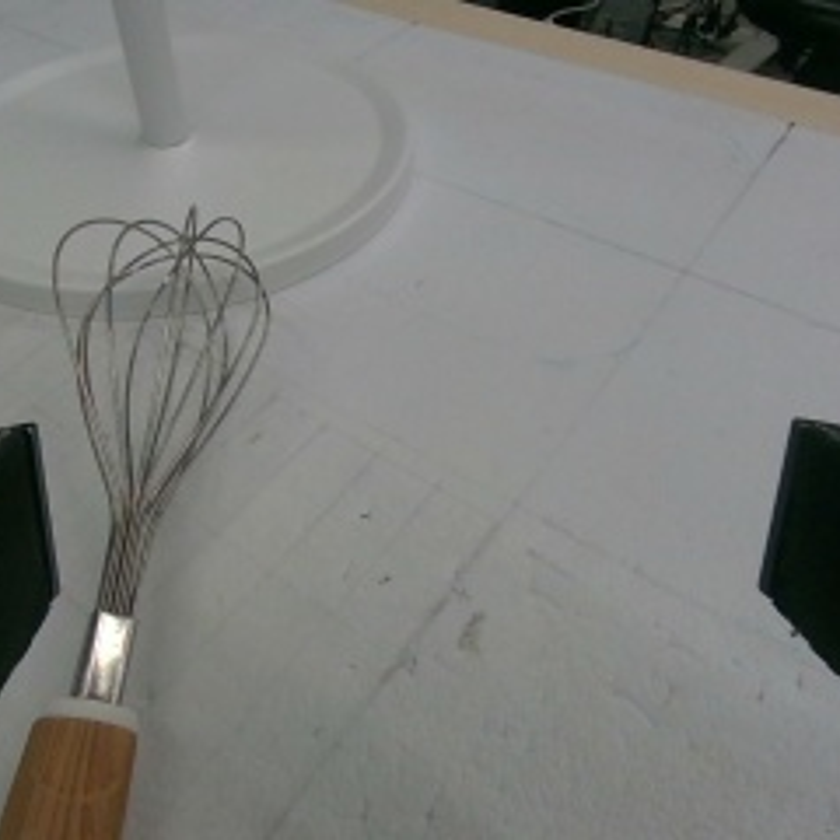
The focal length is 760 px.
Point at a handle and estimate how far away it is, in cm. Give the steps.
Location: (71, 789)
Edges: (22, 765), (126, 781)
Apparent size = sqrt((126 - 22)^2 + (781 - 765)^2) = 105 px
Actual size ≈ 2.0 cm
Depth = focal length * actual size / apparent size = 760 * 2.0 / 105 = 14.5 cm
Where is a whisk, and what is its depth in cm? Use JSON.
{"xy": [162, 369], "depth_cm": 24.3}
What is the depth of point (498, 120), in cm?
34.3
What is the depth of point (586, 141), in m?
0.327
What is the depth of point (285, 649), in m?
0.178
